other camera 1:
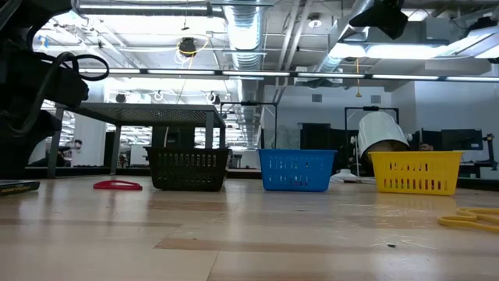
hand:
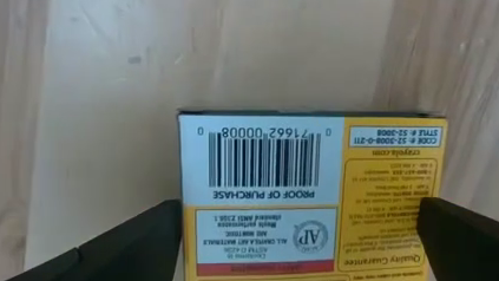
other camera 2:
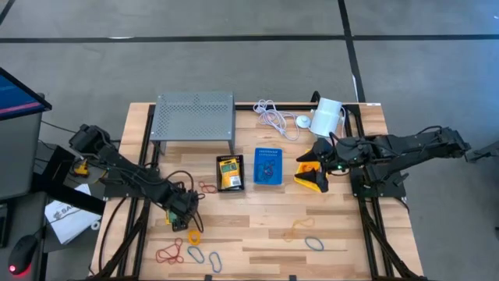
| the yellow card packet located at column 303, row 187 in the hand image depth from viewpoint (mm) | 97 |
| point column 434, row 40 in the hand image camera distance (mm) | 100 |
